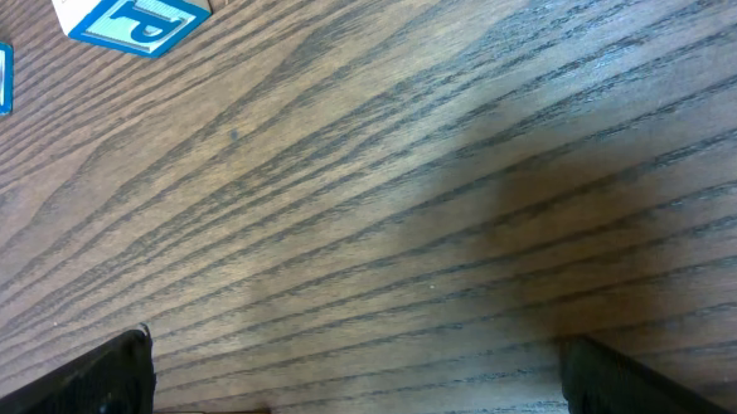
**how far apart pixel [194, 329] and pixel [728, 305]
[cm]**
It comes to 15.5 centimeters.

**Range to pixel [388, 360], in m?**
0.118 meters from the camera.

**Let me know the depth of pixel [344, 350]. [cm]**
Depth: 12.4 centimeters.

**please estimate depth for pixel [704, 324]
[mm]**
Around 87 millimeters.

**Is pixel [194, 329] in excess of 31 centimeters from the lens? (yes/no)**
No.

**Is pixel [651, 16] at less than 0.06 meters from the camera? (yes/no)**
No.

